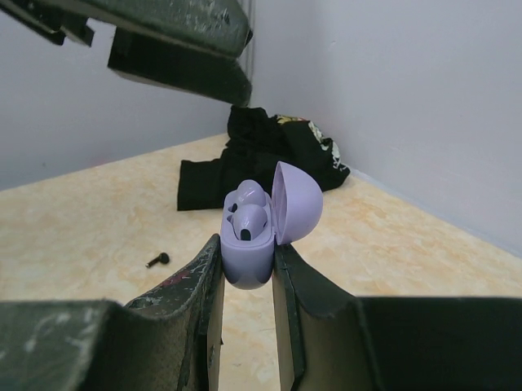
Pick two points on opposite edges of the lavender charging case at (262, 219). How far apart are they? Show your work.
Real size: about 4.8 cm
Opposite edges: (223, 265), (304, 172)
Size in the image = sqrt((304 - 223)^2 + (265 - 172)^2) = 123 px
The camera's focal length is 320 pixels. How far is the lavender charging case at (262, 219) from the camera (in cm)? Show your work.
Depth = focal length * real size / size in the image = 320 * 4.8 / 123 = 12.5 cm
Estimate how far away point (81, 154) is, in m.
0.70
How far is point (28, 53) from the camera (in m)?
0.56
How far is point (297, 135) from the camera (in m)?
0.64
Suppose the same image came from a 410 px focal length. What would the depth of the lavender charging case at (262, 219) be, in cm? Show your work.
Depth = focal length * real size / size in the image = 410 * 4.8 / 123 = 16.0 cm
